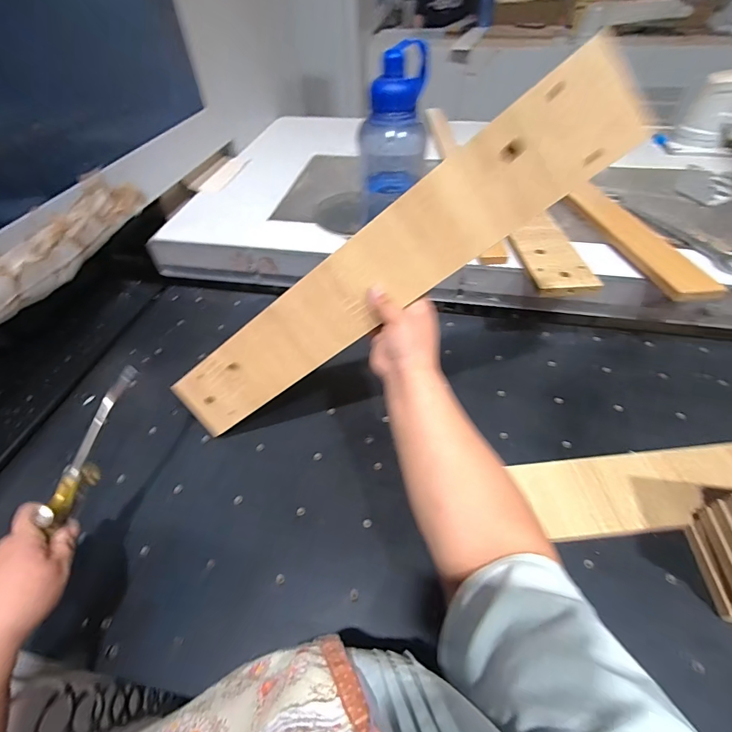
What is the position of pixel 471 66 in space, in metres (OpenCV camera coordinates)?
(0.533, -1.518, 1.930)

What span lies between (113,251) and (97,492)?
22.73 inches

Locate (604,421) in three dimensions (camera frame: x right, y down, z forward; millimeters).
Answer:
(341, 79, 545)

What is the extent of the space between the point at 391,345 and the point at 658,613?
386 mm

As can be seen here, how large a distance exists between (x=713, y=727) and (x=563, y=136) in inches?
20.91

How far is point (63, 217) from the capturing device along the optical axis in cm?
53.8

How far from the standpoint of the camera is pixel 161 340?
0.686 meters

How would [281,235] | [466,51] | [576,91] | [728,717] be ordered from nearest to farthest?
[576,91]
[728,717]
[281,235]
[466,51]

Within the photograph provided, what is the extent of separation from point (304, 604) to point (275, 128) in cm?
116.8

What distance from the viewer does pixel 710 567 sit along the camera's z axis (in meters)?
0.400

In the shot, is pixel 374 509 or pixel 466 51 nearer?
pixel 374 509

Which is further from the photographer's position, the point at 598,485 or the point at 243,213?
the point at 243,213

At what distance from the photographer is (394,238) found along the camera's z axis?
1.219 ft

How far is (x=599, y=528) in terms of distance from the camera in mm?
429

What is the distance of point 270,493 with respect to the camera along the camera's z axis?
1.578 ft

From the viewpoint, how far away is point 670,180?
0.732 metres

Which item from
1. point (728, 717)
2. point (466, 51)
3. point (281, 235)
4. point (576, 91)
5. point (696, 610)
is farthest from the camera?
point (466, 51)

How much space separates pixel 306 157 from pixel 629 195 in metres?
0.705

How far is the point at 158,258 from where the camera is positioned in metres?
0.723

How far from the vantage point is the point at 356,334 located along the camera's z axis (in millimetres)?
424

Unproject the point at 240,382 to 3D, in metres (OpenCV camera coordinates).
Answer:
(-0.160, 0.021, 0.486)

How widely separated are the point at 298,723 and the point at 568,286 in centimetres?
56.6
